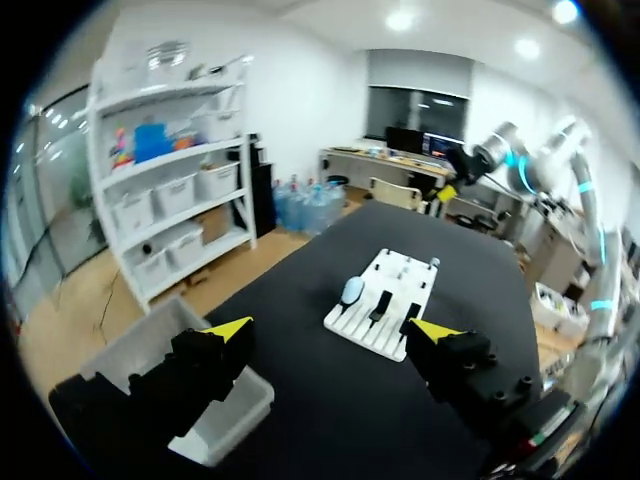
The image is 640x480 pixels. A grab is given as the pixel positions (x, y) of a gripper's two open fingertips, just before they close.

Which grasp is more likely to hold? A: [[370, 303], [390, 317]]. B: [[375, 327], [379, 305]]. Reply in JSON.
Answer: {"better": "A", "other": "finger_hits_object"}

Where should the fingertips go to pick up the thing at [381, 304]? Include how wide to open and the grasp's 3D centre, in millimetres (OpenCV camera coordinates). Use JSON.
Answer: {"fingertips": [[369, 309], [388, 318]], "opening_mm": 42, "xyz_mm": [91, 130, 368]}

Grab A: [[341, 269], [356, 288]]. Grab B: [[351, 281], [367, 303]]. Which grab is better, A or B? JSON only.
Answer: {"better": "B", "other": "finger_hits_object"}

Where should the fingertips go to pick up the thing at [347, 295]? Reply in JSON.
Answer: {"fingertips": [[341, 289], [362, 300]]}

